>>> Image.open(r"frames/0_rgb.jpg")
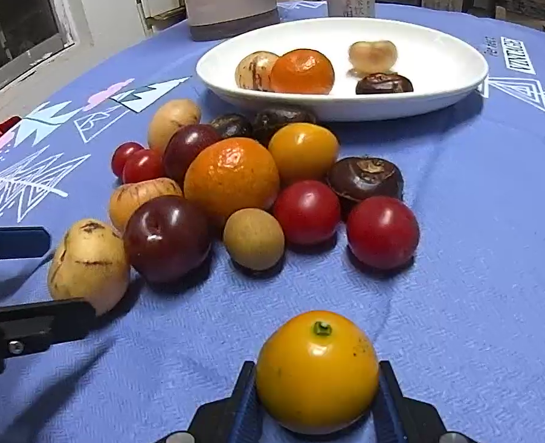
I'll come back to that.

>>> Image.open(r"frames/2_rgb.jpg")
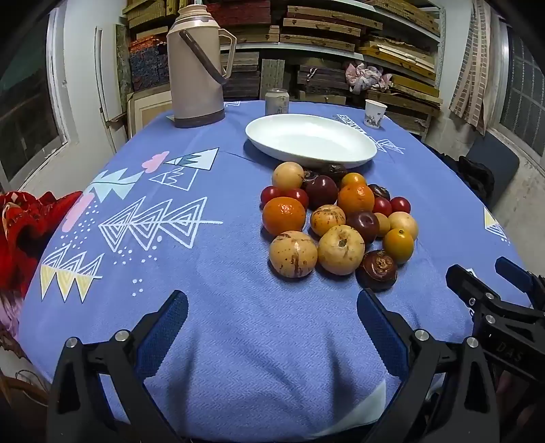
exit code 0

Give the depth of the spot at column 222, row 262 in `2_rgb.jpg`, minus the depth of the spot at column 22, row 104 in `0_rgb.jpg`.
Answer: -0.918 m.
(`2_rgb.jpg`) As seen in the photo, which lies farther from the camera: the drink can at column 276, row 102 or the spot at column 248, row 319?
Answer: The drink can at column 276, row 102.
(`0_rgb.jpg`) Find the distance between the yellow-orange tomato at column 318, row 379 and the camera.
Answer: Approximately 0.088 m.
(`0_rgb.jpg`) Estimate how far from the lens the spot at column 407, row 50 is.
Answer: Approximately 0.355 m.
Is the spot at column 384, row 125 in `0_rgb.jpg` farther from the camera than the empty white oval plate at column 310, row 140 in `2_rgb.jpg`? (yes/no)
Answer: No.
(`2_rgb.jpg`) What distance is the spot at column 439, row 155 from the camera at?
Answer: Approximately 1.028 m.
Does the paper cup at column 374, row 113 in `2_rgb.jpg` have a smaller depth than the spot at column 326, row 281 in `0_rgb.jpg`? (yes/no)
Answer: No.
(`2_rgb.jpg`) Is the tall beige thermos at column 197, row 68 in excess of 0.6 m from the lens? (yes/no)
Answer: No.
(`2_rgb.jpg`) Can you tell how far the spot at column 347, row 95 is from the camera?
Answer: Approximately 1.244 m.
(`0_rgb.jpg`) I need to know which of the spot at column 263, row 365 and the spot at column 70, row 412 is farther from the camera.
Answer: The spot at column 70, row 412.
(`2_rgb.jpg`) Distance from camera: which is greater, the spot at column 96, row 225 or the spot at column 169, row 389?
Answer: The spot at column 96, row 225.
